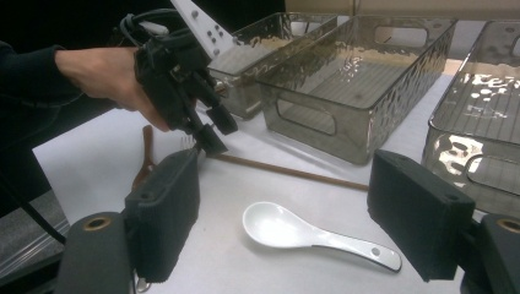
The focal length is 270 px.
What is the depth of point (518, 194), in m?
0.199
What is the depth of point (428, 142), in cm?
22.0
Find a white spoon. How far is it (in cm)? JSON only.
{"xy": [275, 227], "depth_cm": 25.1}
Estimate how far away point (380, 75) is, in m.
0.429
